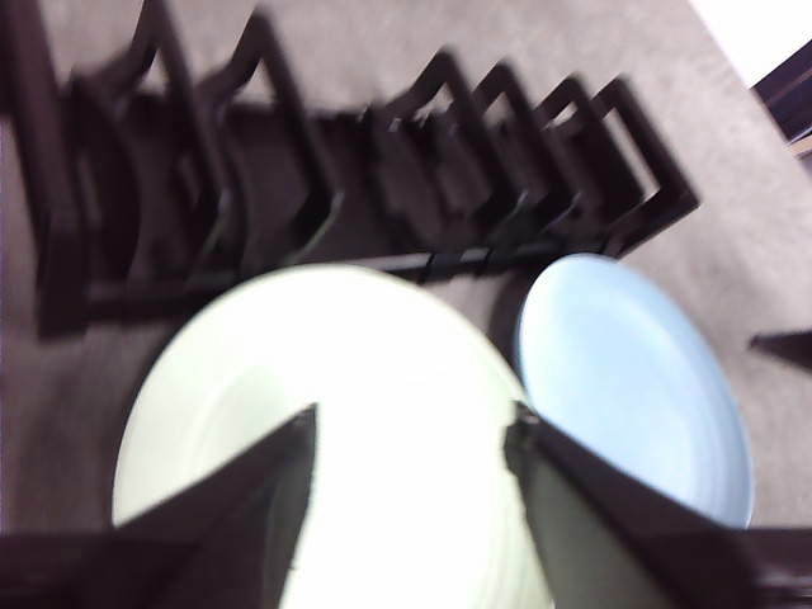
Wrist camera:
Sideways distance, fingertips to the green plate at pixel (x=331, y=420)? I need it in inches. left 1.6 inches
What two moves in the plane perpendicular to the gripper's axis would put the TCP in line with the rack at pixel (x=319, y=166)? I need it in inches. left 1.6 inches, up 1.7 inches
How far into the scene is the rack at pixel (x=319, y=166), counting from the camera? I need it in inches. approximately 9.4 inches
how far ahead along the gripper direction is the green plate at pixel (x=331, y=420)
I need it in inches. approximately 4.9 inches
